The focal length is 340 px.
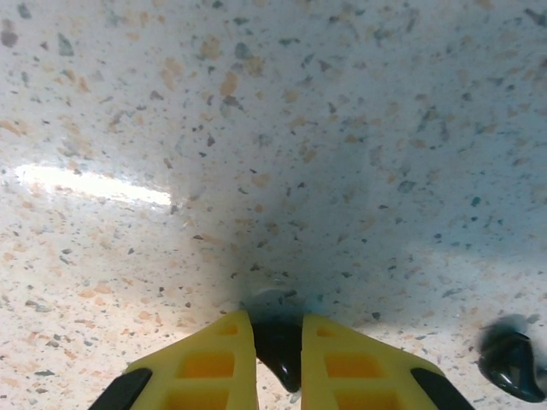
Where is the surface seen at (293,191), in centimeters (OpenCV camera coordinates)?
(0.4, -0.4, 7.6)

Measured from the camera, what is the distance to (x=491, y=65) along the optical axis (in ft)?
0.211

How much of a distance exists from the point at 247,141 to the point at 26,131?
0.150 feet

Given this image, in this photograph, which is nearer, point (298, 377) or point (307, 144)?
point (307, 144)

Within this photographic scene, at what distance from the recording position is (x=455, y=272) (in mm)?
87

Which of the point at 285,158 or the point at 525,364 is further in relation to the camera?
the point at 525,364

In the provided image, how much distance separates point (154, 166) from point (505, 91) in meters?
0.074

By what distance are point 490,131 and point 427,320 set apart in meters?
0.055

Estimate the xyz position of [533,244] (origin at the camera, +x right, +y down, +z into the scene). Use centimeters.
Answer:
(6.6, 0.9, 8.4)

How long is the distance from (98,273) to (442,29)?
94mm

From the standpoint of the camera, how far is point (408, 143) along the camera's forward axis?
7.1 centimetres

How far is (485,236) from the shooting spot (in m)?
0.082

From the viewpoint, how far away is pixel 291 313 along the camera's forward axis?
0.305ft

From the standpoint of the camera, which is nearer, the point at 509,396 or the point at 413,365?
the point at 413,365

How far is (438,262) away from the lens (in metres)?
0.086

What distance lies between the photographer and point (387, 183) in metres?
0.075

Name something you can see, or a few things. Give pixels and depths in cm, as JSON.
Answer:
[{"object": "black earbud", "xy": [282, 351], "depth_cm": 9.0}]

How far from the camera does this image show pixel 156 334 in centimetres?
9.6
